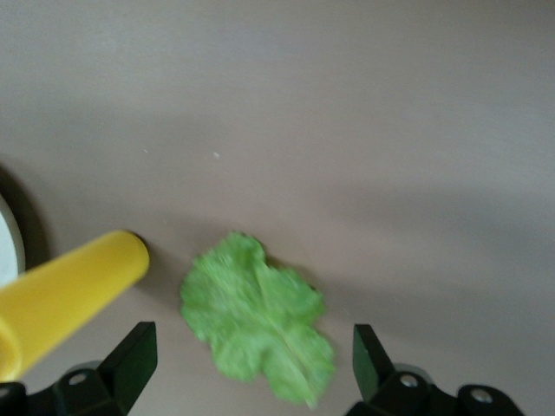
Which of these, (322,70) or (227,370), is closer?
(322,70)

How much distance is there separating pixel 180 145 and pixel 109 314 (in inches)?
7.03

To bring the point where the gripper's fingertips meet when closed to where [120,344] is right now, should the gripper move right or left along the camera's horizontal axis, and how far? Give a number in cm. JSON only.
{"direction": "left", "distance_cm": 5.0}

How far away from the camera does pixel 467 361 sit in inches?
11.23

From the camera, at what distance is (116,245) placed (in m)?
0.264

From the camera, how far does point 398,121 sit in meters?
0.248

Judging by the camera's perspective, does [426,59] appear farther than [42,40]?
No

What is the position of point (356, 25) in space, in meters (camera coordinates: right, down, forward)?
(0.055, -0.131, 0.236)

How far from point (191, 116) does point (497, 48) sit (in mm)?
226

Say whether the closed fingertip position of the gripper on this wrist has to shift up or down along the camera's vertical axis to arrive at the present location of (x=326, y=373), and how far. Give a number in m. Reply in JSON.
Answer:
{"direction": "down", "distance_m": 0.086}

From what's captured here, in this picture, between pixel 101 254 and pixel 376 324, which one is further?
pixel 376 324

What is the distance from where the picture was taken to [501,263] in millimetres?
263

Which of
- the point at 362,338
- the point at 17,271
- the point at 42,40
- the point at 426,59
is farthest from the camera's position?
the point at 17,271

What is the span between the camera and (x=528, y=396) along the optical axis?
287 mm

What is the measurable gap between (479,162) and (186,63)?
0.233m

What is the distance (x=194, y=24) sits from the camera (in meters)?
0.248

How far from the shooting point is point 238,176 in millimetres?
271

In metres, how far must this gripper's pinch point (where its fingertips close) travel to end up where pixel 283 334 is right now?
0.129

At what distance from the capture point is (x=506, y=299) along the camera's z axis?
26.9 cm

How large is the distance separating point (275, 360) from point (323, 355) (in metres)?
0.042

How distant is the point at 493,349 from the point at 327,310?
0.469 ft

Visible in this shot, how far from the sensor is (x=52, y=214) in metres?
0.298

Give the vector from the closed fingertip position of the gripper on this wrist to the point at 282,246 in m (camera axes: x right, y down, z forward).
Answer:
(0.013, -0.029, 0.117)

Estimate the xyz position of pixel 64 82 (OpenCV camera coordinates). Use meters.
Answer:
(-0.174, -0.103, 0.269)

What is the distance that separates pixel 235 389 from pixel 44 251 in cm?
22.1

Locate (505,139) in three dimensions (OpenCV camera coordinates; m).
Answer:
(0.164, -0.051, 0.242)

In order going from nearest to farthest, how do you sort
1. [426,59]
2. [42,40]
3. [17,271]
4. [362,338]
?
[362,338] < [426,59] < [42,40] < [17,271]
